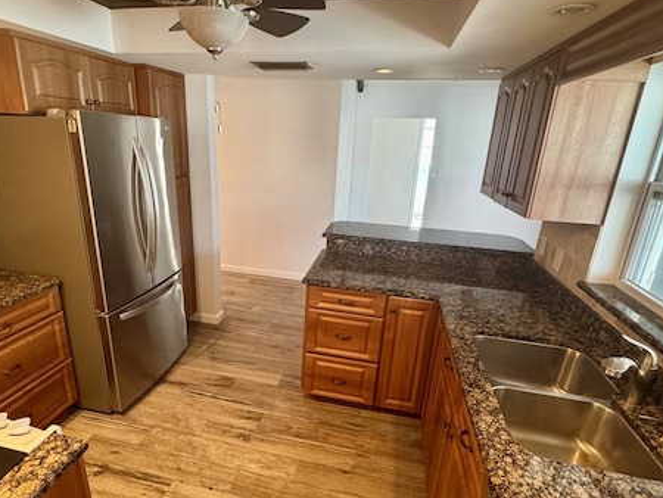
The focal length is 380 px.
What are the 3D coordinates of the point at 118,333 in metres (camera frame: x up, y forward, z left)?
(-0.51, 2.16, 1.29)

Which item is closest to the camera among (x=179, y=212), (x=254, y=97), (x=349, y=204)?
(x=179, y=212)

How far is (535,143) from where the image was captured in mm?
1879

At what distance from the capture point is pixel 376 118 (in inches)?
204

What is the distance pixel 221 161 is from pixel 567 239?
3635mm

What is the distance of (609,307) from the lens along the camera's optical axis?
1.69 meters

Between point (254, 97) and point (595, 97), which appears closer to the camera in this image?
point (595, 97)

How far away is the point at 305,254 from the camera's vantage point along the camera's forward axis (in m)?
4.70

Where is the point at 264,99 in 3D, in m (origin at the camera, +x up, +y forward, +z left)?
(1.65, 4.24, 0.77)

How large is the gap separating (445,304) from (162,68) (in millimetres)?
2505

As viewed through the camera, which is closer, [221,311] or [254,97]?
[221,311]

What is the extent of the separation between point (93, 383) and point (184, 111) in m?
2.12

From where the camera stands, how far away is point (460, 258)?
2.70m

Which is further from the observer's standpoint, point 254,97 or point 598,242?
point 254,97

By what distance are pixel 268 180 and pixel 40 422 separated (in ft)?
10.6

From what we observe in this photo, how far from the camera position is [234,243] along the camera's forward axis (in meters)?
4.82

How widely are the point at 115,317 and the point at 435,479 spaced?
189 cm

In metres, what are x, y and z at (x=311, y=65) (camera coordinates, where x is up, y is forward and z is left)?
(1.14, 2.42, 0.14)

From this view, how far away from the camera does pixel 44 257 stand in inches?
78.0

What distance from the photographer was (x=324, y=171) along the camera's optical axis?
4353 millimetres

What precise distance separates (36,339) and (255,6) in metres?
1.97

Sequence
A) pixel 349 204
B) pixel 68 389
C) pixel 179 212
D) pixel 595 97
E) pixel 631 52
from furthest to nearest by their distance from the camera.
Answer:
pixel 349 204
pixel 179 212
pixel 68 389
pixel 595 97
pixel 631 52

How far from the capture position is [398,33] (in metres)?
1.96
